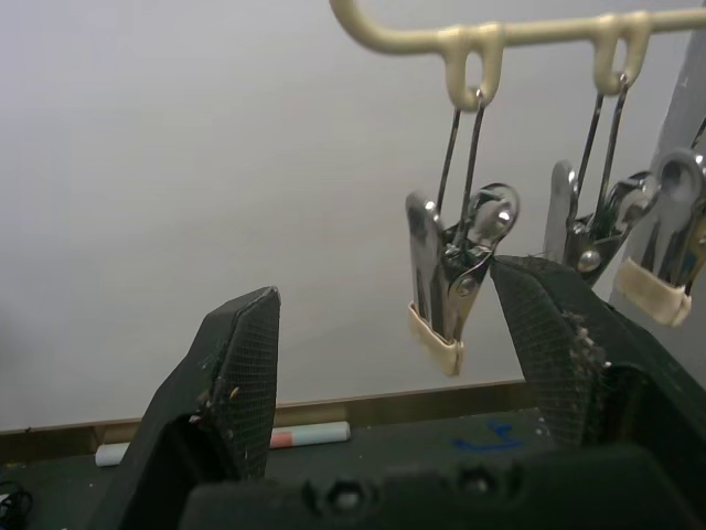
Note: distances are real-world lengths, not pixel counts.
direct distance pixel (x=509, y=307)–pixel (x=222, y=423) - 6.6 cm
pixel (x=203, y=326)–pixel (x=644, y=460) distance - 7.0 cm
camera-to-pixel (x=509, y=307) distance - 10.0 cm
